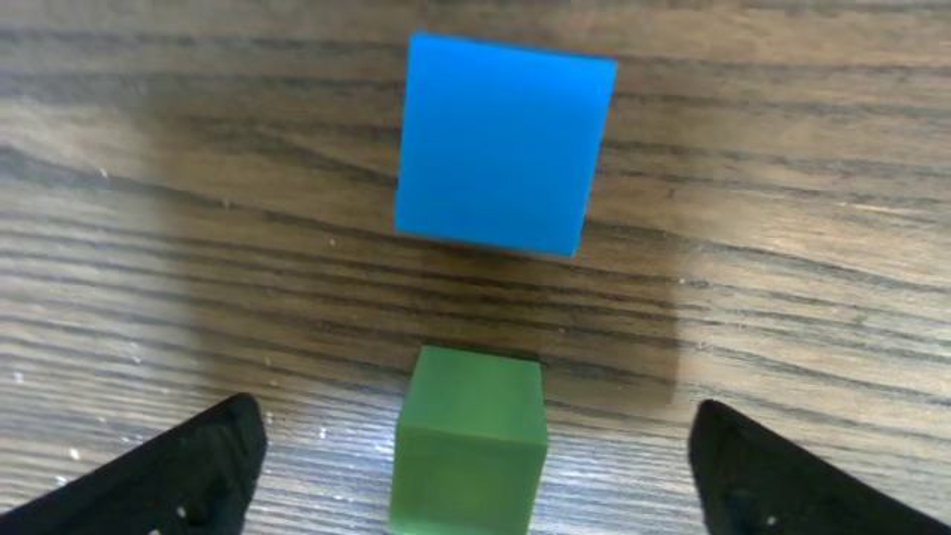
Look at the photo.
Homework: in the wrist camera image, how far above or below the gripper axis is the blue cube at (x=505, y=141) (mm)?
up 59 mm

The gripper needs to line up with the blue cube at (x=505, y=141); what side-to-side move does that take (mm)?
right 4 mm

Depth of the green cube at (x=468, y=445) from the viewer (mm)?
83 mm

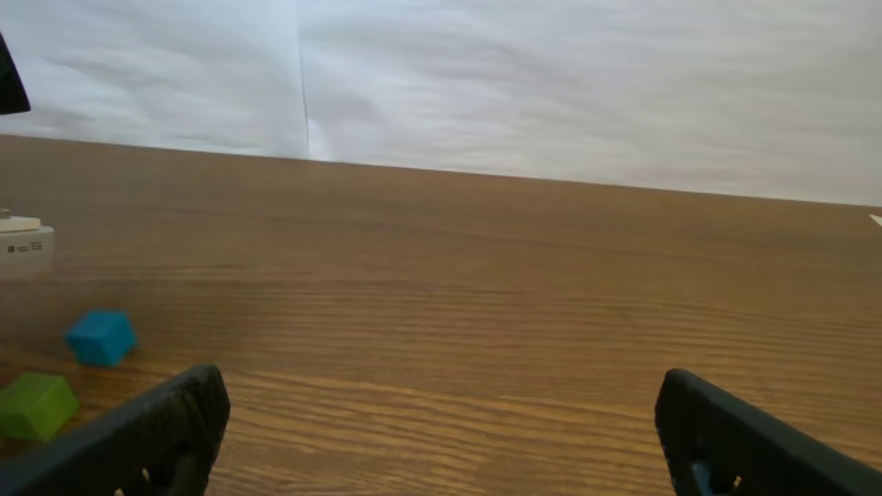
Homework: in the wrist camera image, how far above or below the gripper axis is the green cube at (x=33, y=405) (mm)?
down 122 mm

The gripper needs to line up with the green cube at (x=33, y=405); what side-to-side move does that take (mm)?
left 231 mm

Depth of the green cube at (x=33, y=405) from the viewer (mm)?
253 mm

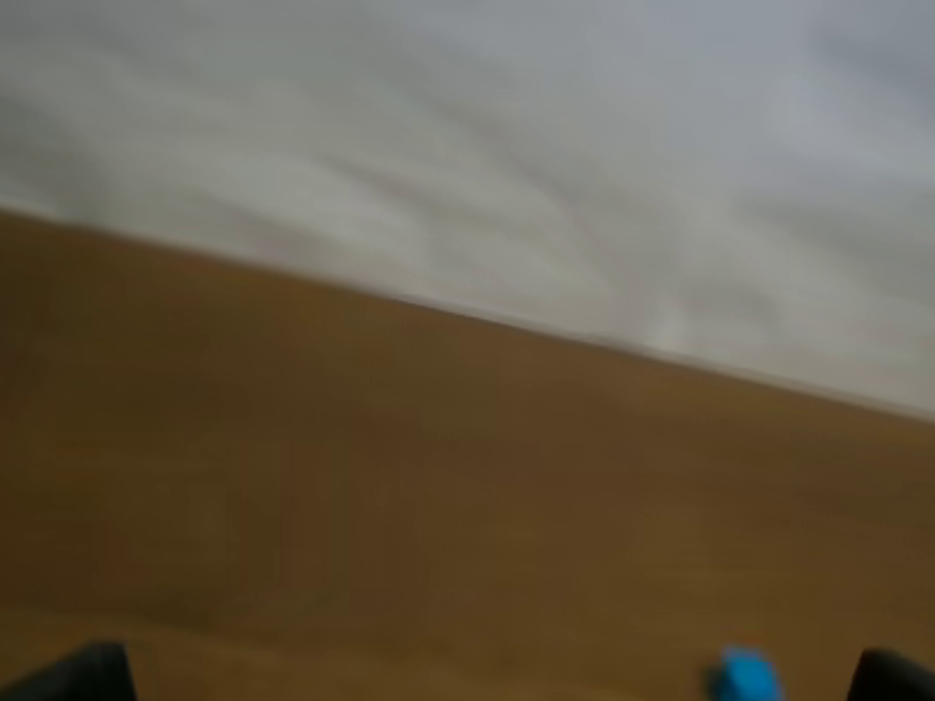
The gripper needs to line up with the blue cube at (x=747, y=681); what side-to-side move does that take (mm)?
right 136 mm

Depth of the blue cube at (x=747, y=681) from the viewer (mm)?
420 mm

